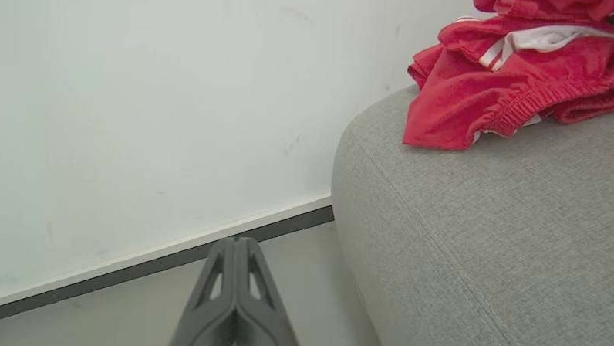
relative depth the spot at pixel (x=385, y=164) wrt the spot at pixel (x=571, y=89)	11.1 cm.
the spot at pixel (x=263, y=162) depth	76.9 cm.
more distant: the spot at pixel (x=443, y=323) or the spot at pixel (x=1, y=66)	The spot at pixel (x=1, y=66).
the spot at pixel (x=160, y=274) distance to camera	83.8 cm.
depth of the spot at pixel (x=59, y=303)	82.2 cm.
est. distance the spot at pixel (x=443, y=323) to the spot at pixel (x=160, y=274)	74.1 cm.
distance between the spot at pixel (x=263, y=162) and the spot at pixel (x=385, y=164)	41.1 cm.
